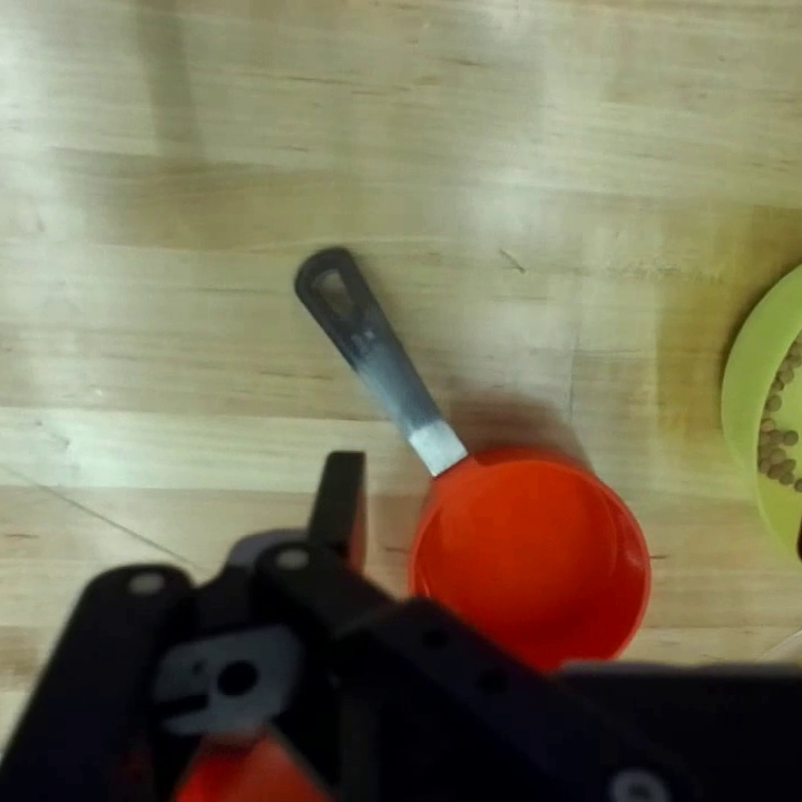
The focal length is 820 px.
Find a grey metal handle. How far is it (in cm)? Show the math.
Position in the image: (333, 291)
Endpoints: (313, 255), (440, 473)
Apparent size = √((440 − 313)² + (473 − 255)²) = 252 px
Physical size ≈ 7.7 cm
Distance from the camera = focal length × physical size / apparent size = 820 × 7.7 / 252 = 25.1 cm
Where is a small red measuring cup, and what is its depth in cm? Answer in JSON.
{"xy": [531, 549], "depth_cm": 28.1}
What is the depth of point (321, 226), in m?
0.249
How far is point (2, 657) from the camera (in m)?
0.278
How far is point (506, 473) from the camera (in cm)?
26.8
